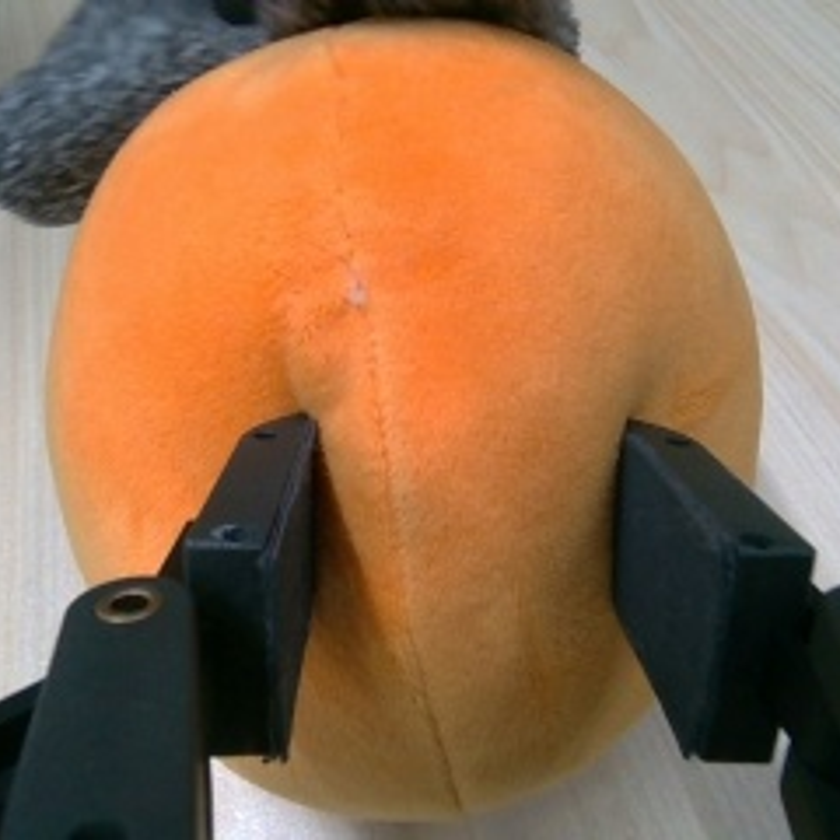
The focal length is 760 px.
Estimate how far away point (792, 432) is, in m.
0.181
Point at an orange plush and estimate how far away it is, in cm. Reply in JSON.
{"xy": [400, 246], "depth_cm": 8.7}
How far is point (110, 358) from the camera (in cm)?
9.9
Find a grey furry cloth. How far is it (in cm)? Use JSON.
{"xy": [134, 47], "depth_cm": 15.3}
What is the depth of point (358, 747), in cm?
9.3
